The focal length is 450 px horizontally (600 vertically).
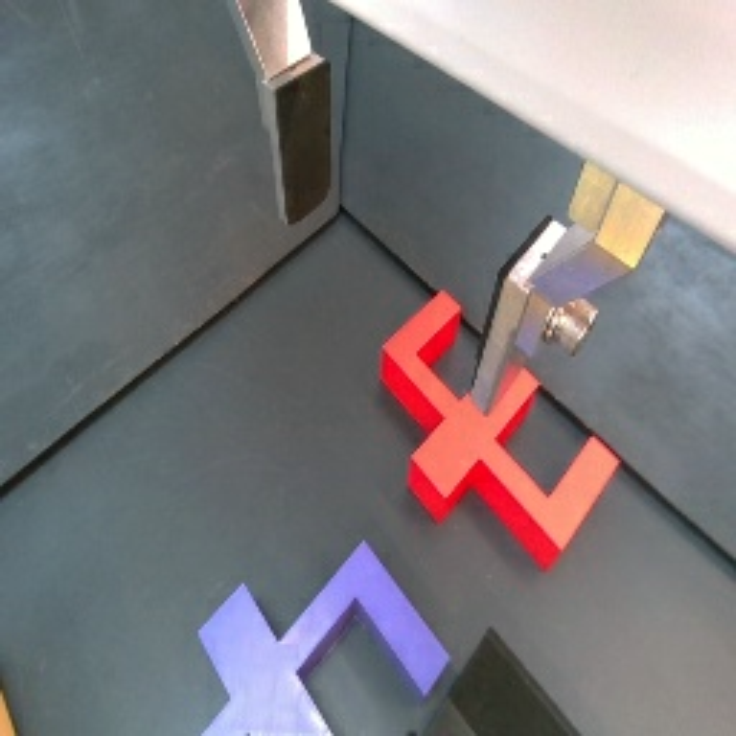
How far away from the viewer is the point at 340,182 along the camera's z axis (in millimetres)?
442

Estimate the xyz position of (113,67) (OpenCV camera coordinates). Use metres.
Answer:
(-0.178, -0.165, 0.323)

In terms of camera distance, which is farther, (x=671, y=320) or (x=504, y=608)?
(x=671, y=320)

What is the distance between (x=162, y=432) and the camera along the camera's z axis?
33.4 cm

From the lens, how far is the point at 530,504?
0.909 ft

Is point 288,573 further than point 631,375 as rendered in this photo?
No

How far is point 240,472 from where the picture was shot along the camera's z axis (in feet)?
1.050

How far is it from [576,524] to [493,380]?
178mm

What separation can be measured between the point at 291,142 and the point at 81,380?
0.253m

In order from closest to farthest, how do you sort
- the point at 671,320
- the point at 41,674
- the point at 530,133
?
the point at 41,674 → the point at 671,320 → the point at 530,133

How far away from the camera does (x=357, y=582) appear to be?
0.837 ft

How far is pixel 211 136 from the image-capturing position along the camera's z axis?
366 millimetres

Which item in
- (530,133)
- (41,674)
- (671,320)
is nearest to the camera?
(41,674)

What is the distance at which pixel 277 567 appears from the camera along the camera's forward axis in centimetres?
28.9

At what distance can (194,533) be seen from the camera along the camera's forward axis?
0.983ft

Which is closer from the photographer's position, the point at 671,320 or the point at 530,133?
the point at 671,320

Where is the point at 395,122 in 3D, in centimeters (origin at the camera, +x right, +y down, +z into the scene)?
(3.3, -17.1, 41.1)

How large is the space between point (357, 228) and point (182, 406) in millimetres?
205

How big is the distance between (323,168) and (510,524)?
0.705ft

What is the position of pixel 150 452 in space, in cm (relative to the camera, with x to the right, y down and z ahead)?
(-15.2, 4.5, 32.7)

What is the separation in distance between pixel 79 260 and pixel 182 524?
0.529 ft

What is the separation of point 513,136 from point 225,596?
329 millimetres

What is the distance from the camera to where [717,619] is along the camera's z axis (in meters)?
0.275
